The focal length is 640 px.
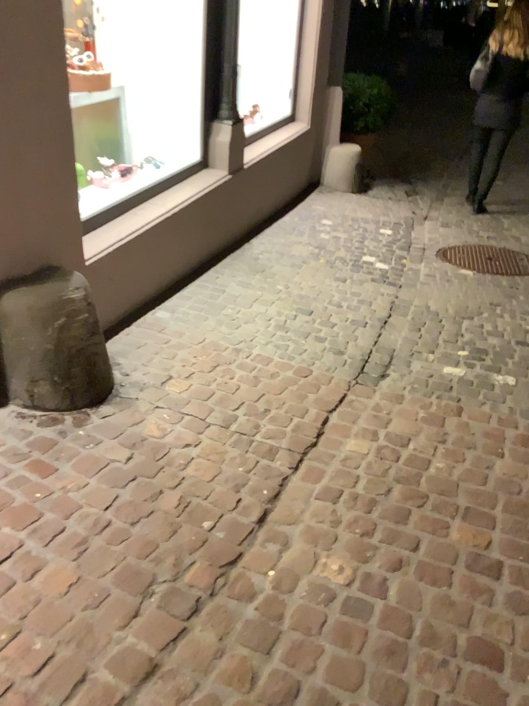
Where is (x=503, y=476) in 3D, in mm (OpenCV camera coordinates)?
(818, 421, 2194)

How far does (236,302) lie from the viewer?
347 cm

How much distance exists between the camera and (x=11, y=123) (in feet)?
6.88

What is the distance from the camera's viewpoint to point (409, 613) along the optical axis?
162 centimetres

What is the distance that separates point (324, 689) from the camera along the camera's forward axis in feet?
4.63

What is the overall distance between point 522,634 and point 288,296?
2321 millimetres

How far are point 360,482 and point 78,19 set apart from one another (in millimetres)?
2953

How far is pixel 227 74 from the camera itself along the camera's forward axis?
3982 mm

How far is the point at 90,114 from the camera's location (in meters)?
3.98

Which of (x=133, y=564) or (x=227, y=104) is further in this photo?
(x=227, y=104)

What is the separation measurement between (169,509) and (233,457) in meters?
0.34

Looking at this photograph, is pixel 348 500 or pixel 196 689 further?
pixel 348 500

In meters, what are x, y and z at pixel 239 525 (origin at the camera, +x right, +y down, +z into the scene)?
(-0.07, 0.51, 1.90)

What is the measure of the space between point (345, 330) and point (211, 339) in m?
0.71

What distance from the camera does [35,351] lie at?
2.23m

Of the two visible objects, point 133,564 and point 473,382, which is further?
point 473,382

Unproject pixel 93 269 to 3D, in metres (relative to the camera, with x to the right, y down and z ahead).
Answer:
(-0.74, -0.36, 2.77)

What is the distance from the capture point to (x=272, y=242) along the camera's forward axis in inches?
178

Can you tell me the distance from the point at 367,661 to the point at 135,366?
1.58 m

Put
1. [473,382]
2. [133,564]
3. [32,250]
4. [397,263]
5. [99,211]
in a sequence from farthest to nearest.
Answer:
[397,263] > [99,211] > [473,382] > [32,250] > [133,564]

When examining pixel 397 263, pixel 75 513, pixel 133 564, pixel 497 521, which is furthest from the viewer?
pixel 397 263

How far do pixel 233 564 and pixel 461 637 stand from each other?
607 millimetres

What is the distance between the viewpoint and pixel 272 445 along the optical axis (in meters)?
2.29
